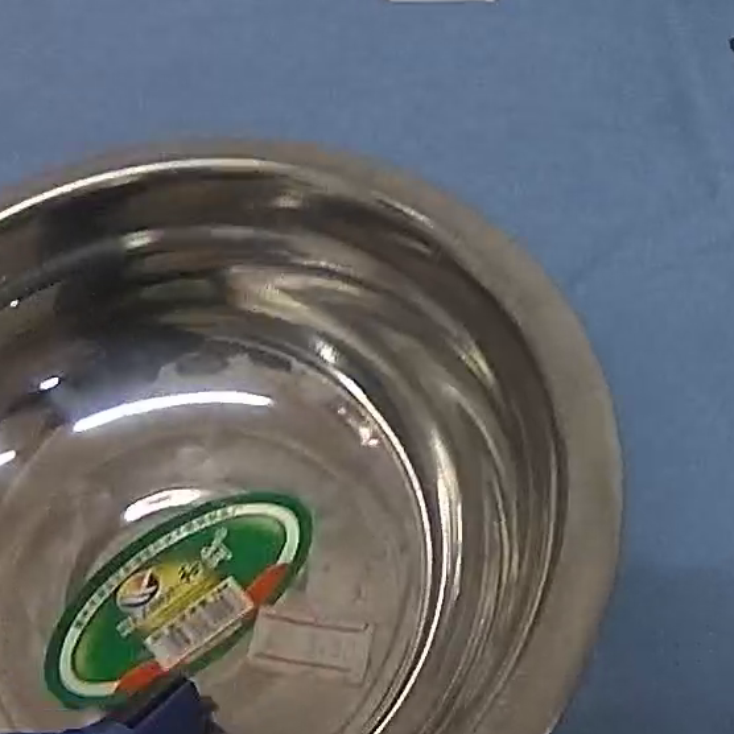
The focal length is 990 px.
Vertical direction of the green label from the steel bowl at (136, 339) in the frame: down
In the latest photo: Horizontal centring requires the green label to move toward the right.
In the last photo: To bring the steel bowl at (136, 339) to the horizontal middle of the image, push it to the right.
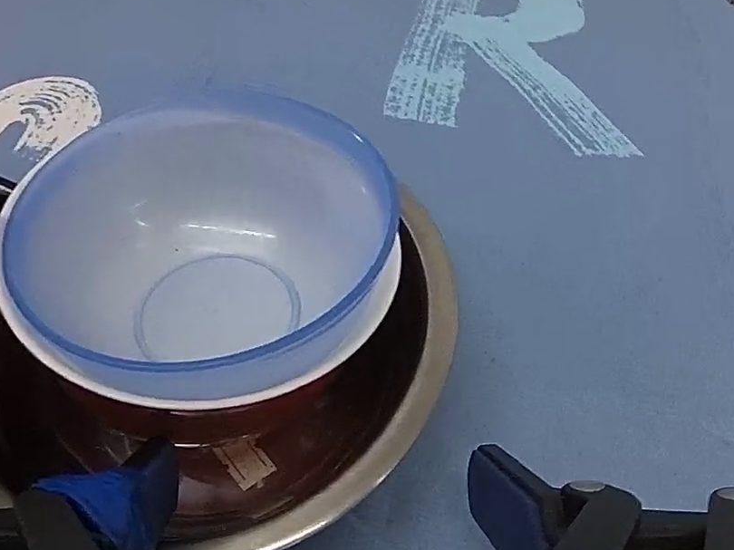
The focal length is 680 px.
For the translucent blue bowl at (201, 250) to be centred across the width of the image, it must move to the right.
